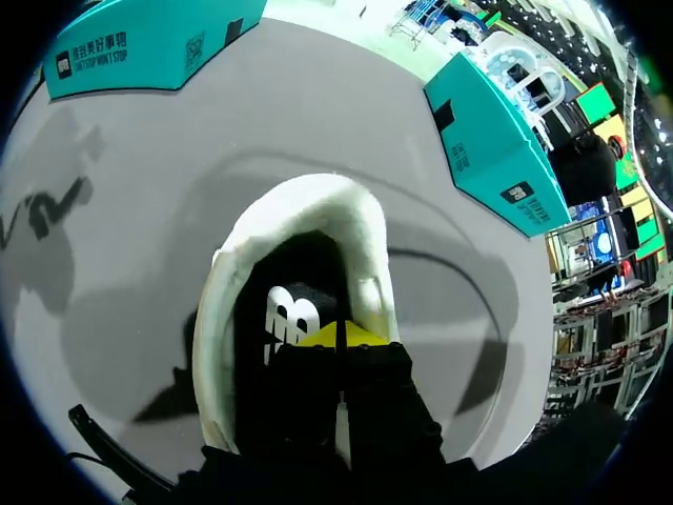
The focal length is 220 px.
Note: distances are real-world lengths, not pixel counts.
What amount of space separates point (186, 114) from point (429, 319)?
13.04 inches

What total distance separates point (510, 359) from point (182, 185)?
51.6 cm

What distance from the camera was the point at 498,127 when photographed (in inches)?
8.77

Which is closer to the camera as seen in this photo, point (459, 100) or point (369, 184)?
point (369, 184)

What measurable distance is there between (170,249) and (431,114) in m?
0.469

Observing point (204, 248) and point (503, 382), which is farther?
point (503, 382)

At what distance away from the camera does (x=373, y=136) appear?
0.257m

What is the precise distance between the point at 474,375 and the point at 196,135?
1.393ft

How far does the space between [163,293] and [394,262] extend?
0.201m

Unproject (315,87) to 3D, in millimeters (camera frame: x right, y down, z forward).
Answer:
(-31, -207, 246)

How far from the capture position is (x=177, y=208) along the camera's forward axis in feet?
0.458

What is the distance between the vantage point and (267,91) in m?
0.211

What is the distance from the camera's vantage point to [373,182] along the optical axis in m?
0.230

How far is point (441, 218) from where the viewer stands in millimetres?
263

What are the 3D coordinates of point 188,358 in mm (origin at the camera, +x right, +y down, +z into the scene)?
(-104, 80, 114)

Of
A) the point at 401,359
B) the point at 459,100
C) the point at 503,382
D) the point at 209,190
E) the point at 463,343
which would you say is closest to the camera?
the point at 401,359

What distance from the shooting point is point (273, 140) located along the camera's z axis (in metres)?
0.194

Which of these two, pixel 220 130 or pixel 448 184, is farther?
pixel 448 184

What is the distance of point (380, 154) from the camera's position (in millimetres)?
250

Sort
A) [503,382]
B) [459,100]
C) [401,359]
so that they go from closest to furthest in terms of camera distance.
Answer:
1. [401,359]
2. [503,382]
3. [459,100]

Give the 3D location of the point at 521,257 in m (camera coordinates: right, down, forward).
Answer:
(0.402, 0.032, 0.371)

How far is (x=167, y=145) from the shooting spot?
0.146 m
